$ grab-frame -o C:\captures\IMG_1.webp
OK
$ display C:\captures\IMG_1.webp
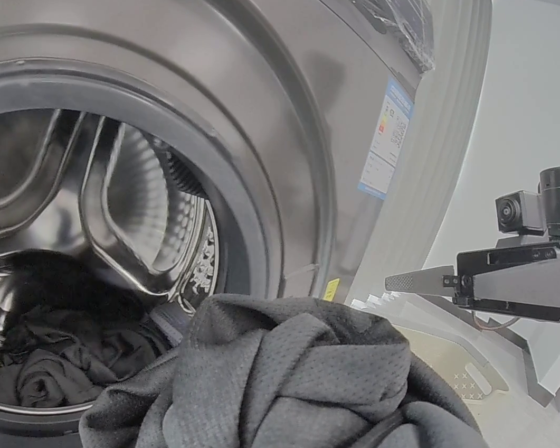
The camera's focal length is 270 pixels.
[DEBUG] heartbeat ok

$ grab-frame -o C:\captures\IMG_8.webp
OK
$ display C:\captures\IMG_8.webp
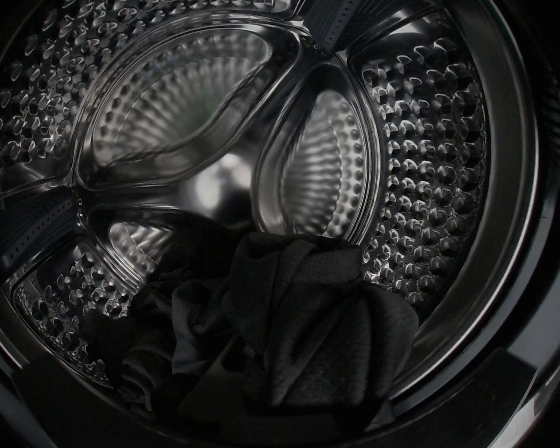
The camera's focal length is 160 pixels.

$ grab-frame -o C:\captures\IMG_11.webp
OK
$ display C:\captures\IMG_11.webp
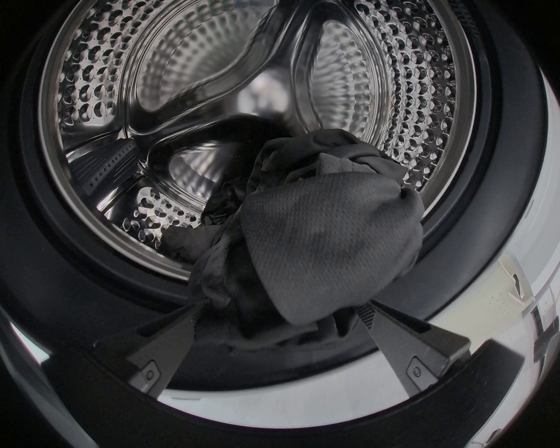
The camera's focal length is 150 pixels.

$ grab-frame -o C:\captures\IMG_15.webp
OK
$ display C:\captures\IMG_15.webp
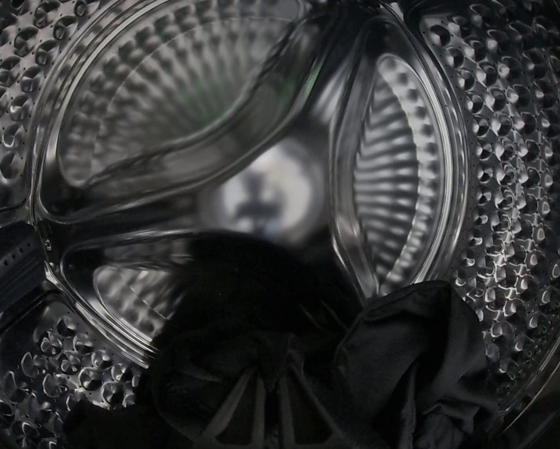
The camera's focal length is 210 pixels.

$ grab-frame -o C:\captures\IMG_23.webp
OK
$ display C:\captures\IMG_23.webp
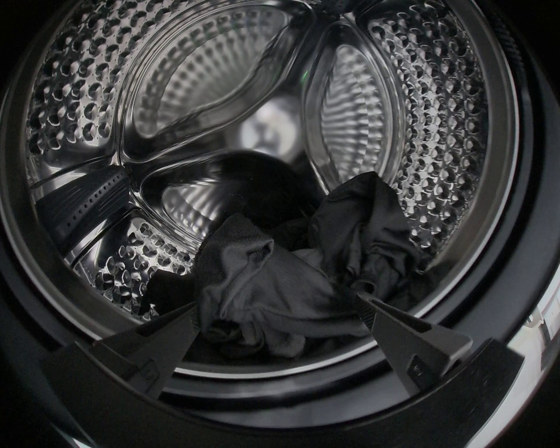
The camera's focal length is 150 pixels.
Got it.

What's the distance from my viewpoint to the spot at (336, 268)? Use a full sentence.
The spot at (336, 268) has a depth from the camera of 13.0 cm.

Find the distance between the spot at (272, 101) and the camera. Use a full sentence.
In camera coordinates, the spot at (272, 101) has a depth of 15.8 cm.

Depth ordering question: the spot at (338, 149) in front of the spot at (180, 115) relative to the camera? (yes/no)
No

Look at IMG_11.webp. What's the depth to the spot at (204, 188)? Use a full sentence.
From the lens, the spot at (204, 188) is about 29.1 cm away.

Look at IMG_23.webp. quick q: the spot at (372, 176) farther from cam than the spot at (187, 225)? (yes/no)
No

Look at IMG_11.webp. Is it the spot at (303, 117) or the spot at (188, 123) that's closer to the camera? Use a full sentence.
Of the spot at (188, 123) and the spot at (303, 117), the one nearer the lens is the spot at (188, 123).

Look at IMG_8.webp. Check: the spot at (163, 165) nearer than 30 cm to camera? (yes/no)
Yes

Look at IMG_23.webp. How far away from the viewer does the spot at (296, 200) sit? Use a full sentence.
Along the camera's viewing axis, the spot at (296, 200) is 24.4 cm out.

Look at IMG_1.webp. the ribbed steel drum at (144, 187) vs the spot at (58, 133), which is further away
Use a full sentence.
Between the ribbed steel drum at (144, 187) and the spot at (58, 133), the greater distance from the camera belongs to the ribbed steel drum at (144, 187).

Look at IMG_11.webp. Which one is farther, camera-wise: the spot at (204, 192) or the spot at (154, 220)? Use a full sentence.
Given the spot at (204, 192) and the spot at (154, 220), the farther one from the lens is the spot at (204, 192).

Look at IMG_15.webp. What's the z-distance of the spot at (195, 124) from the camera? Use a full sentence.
Measured from the camera, the spot at (195, 124) is 15.0 cm away.

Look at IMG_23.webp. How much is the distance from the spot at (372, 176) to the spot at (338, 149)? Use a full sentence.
The segment joining the spot at (372, 176) and the spot at (338, 149) has a length of 10.6 cm.

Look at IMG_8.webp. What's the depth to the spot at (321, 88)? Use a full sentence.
The distance from the camera to the spot at (321, 88) is 18.7 cm.

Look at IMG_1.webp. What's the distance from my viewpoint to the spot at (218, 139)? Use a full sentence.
By my estimate, the spot at (218, 139) is 16.2 cm from the camera.

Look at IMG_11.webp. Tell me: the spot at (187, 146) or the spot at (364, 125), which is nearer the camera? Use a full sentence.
Of the spot at (364, 125) and the spot at (187, 146), the one nearer the lens is the spot at (187, 146).

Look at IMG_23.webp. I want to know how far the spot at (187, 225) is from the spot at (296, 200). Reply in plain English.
Straight-line distance, the spot at (187, 225) to the spot at (296, 200): 20.8 cm.

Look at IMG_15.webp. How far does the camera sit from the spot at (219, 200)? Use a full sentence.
Seen from the camera, the spot at (219, 200) lies at a depth of 15.0 cm.

